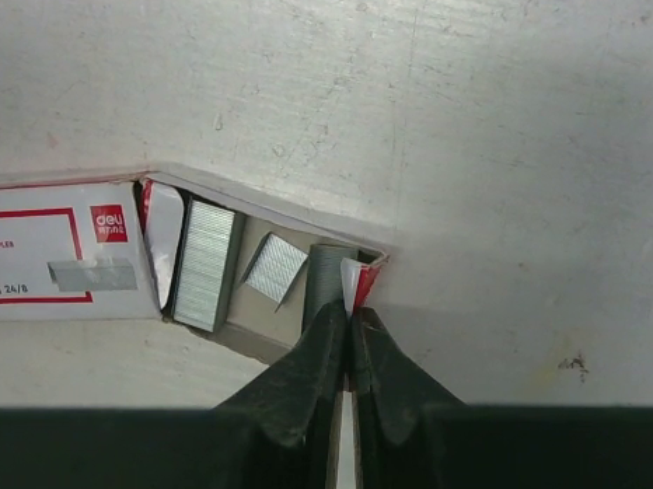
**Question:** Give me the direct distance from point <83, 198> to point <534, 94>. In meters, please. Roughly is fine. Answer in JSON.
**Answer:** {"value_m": 0.12}

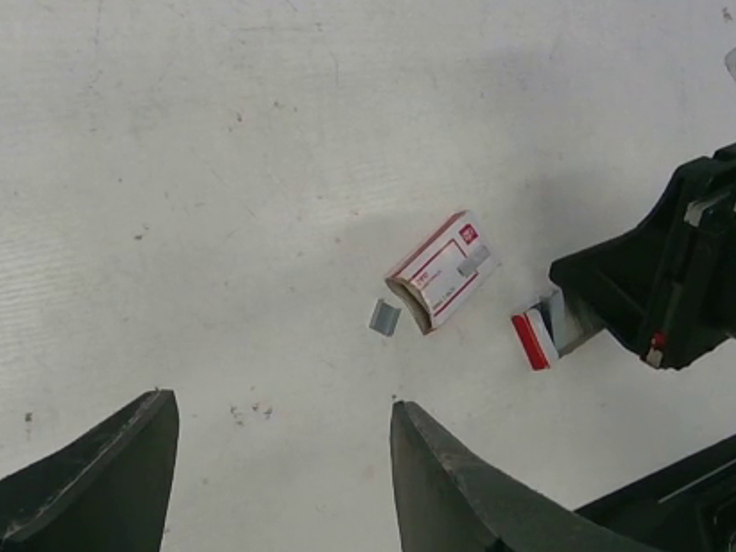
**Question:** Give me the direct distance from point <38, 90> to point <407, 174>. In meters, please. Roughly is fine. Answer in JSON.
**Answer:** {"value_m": 0.20}

